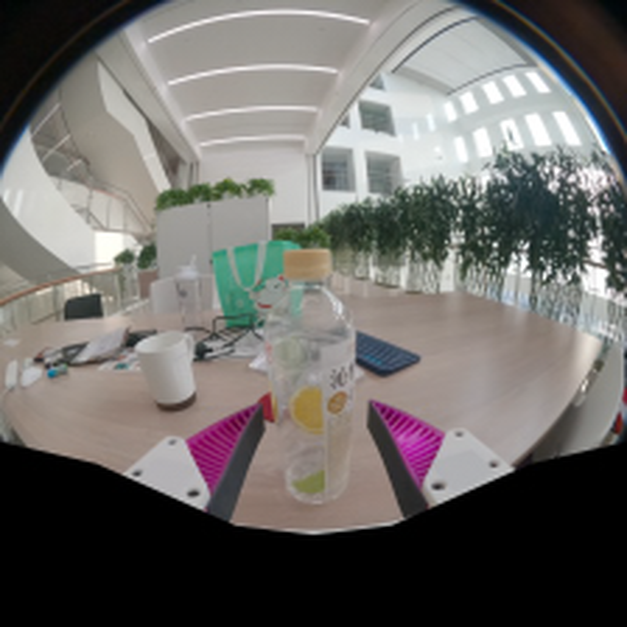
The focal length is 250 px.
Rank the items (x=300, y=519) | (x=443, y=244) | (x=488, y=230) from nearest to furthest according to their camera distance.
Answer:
(x=300, y=519) < (x=488, y=230) < (x=443, y=244)

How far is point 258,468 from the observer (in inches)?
8.82

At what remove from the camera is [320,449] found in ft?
0.501

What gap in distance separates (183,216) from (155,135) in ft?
15.638

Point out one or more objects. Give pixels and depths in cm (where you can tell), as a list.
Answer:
- white cup (172, 368): 30.8 cm
- clear plastic water bottle (312, 379)
- dark flat notebook (384, 356): 47.9 cm
- light wooden table (449, 393): 33.8 cm

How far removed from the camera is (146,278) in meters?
2.723

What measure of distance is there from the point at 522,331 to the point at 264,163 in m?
7.994

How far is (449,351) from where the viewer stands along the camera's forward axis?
1.621 feet

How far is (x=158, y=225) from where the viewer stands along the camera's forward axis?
256.3 cm

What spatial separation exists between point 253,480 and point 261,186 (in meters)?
3.361

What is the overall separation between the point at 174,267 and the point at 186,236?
0.416m

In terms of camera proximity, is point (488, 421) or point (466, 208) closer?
point (488, 421)

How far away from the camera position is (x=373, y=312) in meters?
0.882

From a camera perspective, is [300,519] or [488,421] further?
[488,421]

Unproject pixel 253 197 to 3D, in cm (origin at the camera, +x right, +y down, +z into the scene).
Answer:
(-77.3, -147.2, 283.7)

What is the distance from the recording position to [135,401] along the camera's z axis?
0.324 metres

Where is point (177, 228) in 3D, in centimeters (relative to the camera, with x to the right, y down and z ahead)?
(-173.5, -107.3, 264.9)

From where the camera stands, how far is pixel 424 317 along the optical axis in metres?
0.773
